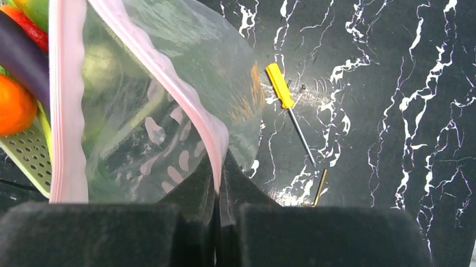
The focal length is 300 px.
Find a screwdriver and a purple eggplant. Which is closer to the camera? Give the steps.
Screwdriver: pixel (287, 101), depth ≈ 42.8 cm
Purple eggplant: pixel (4, 43), depth ≈ 33.1 cm
Depths: 33.1 < 42.8
Closer to the camera: purple eggplant
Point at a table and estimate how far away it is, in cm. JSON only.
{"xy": [396, 50], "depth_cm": 43.1}
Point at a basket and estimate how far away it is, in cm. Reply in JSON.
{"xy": [34, 153], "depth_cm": 39.0}
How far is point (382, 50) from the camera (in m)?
0.433
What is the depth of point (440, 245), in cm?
42.1
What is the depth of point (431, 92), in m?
0.427
